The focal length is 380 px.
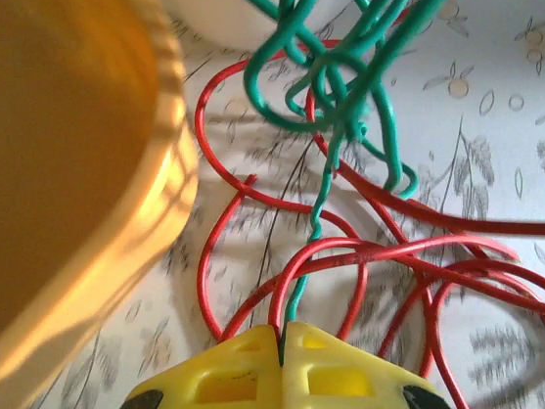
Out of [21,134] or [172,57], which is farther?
[21,134]

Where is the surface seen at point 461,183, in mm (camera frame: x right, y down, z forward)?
(70, -8, 141)

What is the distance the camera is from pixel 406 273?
134mm

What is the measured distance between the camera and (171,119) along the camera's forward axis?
82 millimetres

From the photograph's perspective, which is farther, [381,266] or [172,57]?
[381,266]

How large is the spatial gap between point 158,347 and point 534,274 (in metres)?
0.132

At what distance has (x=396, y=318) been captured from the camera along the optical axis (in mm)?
131

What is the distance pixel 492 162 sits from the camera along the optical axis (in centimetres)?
14.2

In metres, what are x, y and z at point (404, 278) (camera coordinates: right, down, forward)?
(0.047, 0.026, 0.134)

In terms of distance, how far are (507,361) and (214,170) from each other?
0.402 ft

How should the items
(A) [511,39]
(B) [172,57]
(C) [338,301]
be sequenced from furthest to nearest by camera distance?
(A) [511,39]
(C) [338,301]
(B) [172,57]

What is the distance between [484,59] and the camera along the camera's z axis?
0.502ft

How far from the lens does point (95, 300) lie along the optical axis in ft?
0.275

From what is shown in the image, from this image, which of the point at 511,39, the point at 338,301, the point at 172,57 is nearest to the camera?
the point at 172,57

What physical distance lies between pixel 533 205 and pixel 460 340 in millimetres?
56

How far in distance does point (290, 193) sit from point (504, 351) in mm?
91

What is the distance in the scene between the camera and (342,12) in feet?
0.528

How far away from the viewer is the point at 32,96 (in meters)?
0.158

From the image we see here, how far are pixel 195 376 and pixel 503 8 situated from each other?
0.182m

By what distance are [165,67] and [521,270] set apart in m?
0.129

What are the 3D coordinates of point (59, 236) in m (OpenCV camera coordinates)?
(-0.080, 0.012, 0.143)

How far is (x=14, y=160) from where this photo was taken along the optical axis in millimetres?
152
